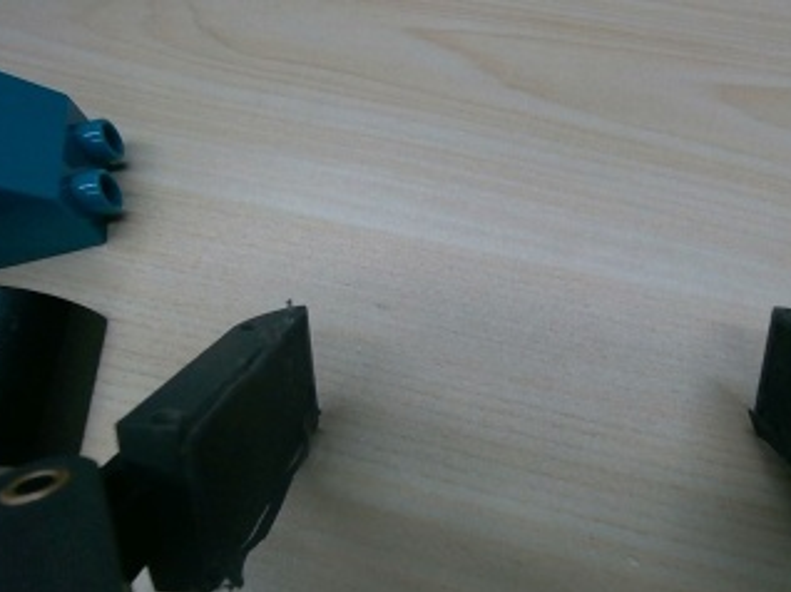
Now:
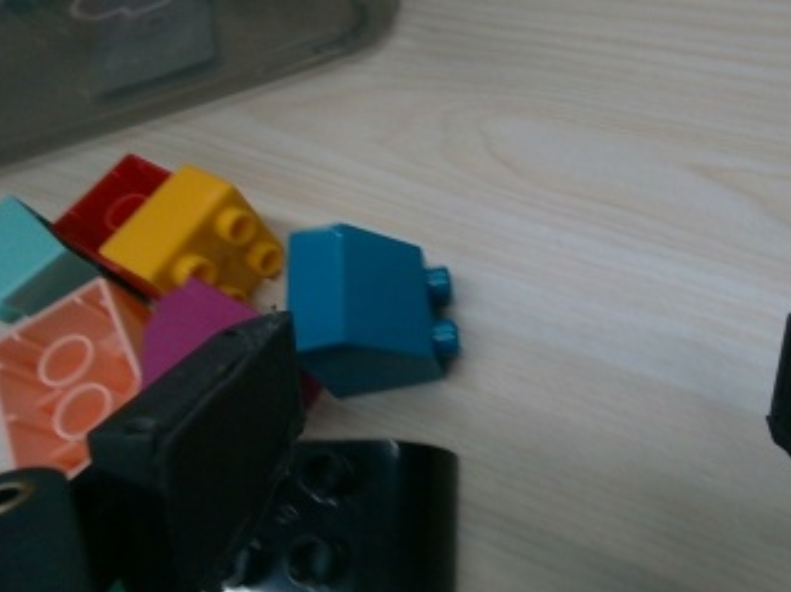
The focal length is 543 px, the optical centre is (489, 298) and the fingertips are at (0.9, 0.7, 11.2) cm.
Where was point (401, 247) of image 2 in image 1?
[42, 92]
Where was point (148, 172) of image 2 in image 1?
out of view
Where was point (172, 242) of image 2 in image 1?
out of view
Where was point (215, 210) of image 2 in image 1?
out of view
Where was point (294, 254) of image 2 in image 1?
out of view
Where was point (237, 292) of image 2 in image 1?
out of view
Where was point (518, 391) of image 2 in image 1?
[189, 248]
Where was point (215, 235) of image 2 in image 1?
out of view
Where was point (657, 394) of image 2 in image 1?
[344, 236]
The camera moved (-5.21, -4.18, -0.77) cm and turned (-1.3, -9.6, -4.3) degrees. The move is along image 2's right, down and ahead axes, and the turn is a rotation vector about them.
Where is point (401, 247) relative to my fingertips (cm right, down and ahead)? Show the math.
Same point in image 1: (42, 92)
Lens distortion: small
With the camera's turn undone = (42, 92) rotated by (1.3, 9.6, 4.3) degrees = (189, 74)
Disparity in x = 189 - 401 = -212 px
Pixels from centre = 189 - 489 = -300 px
Depth = (focal length · move right - pixels from centre · move ahead) / disparity = (543 · (-5.21) - (-300) · (-0.77)) / (-212) = (-2829.03 - 231) / (-212) = -3060.03 / (-212) = 14.4 cm
Right of the camera = (x - centre x) · depth / focal length = (401 - 489) · 14.4 / 543 = -2.3 cm
Down from the camera = (y - centre y) · depth / focal length = (247 - 298) · 14.4 / 543 = -1.4 cm
Offset = (right, down, depth) - fingertips = (-2.3, -1.4, 14.4) - (0.9, 0.7, 11.2) = (-3.2, -2.1, 3.2) cm
Between the fingers? no
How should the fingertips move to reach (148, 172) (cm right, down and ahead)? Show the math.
Same point in image 1: out of view, so can't triangulate
Estimated depth ≈ 16.0 cm
Right of the camera ≈ -10.2 cm
Down from the camera ≈ -3.7 cm
Offset = (right, down, depth) - fingertips = (-10.2, -3.7, 16.0) - (0.9, 0.7, 11.2) = (-11.1, -4.4, 4.8) cm
Between the fingers? no
